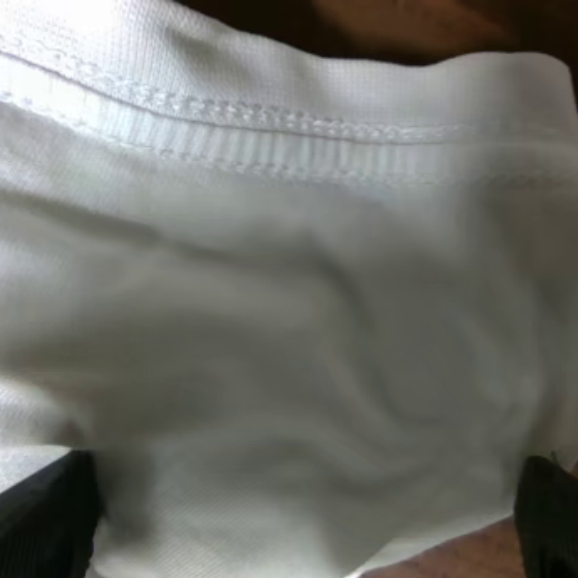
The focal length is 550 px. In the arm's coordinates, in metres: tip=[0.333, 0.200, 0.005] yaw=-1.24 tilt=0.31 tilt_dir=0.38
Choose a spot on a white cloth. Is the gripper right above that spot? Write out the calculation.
White cloth: at (201, 252)
Going straight down, the gripper lands at: (306, 483)
Offset right in the image ≈ -0.018 m
Offset up in the image ≈ 0.042 m
Image right, in the arm's axes = (cos(yaw), sin(yaw)) = (cos(-1.24), sin(-1.24)) = (0.325, -0.946)
Image up, in the arm's axes = (-sin(yaw), cos(yaw)) = (0.946, 0.325)
Move = offset right × image right + offset up × image up = -0.018 × (0.325, -0.946) + 0.042 × (0.946, 0.325) = (0.034, 0.031) m
New position = tip + move = (0.333, 0.200) + (0.034, 0.031) = (0.367, 0.231) m
Distance to move = √(0.034² + 0.031²) = 0.046 m
Lined up (within 0.02 m)? 0.046 ≥ 0.02, so no
